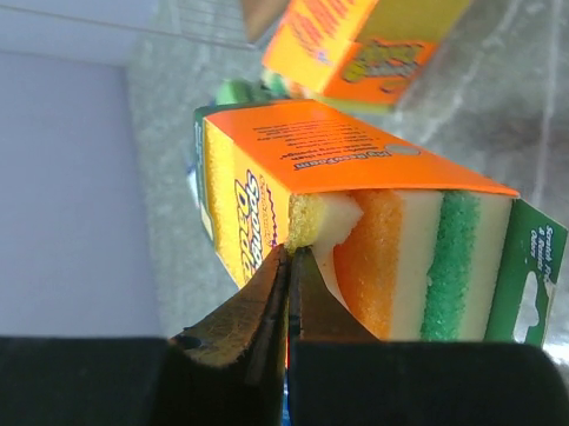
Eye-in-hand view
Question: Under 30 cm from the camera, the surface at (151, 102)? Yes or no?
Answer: No

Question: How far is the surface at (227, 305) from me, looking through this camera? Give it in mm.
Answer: 96

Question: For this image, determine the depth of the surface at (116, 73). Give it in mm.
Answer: 898

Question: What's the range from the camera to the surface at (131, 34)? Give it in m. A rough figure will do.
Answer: 0.79

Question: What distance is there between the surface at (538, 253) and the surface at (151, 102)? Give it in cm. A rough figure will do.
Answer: 71

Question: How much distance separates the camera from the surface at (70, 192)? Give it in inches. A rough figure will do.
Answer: 32

